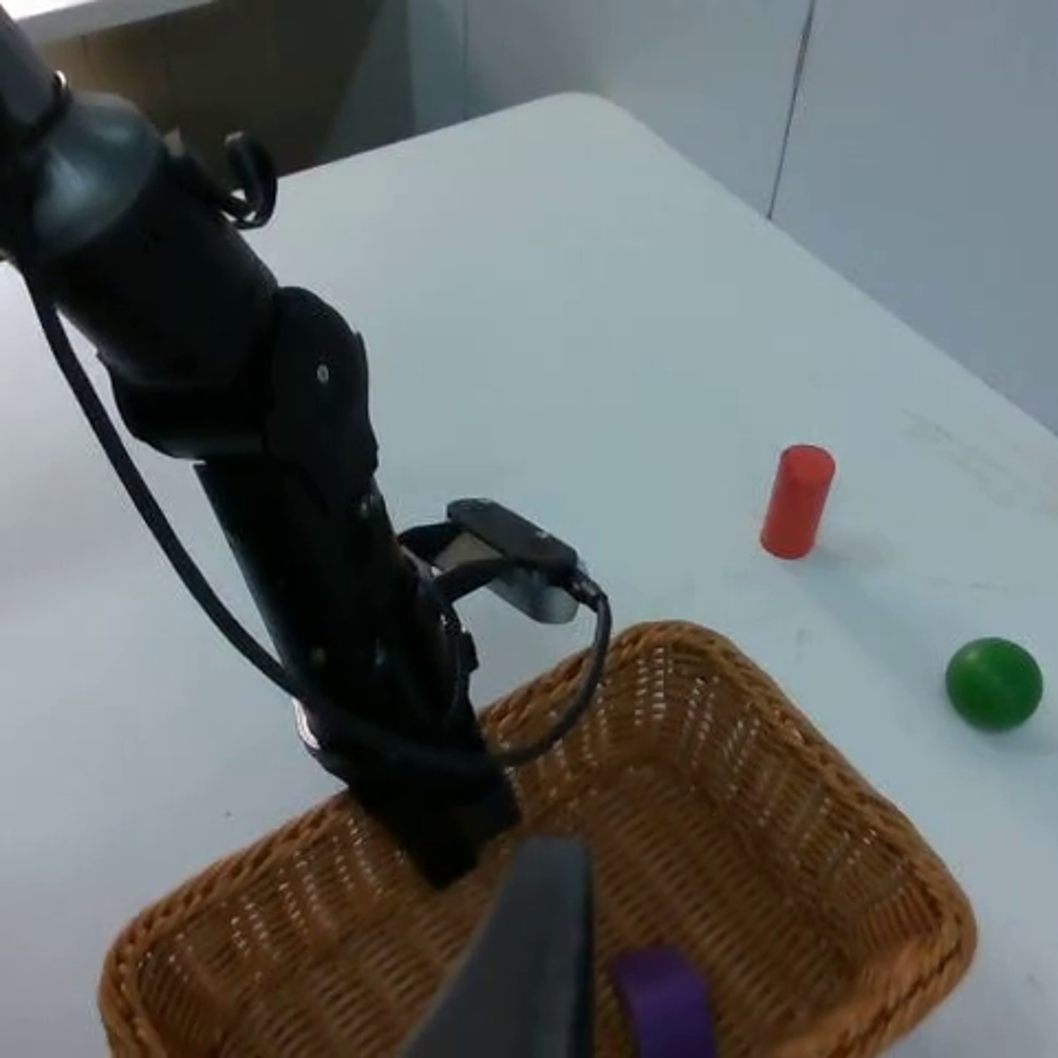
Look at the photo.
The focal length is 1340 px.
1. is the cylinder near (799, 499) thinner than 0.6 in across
No.
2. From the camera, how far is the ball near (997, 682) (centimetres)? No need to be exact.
64
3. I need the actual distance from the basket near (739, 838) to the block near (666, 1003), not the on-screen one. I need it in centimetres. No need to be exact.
11
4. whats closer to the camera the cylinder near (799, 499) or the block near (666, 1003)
block
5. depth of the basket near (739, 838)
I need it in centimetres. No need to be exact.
61
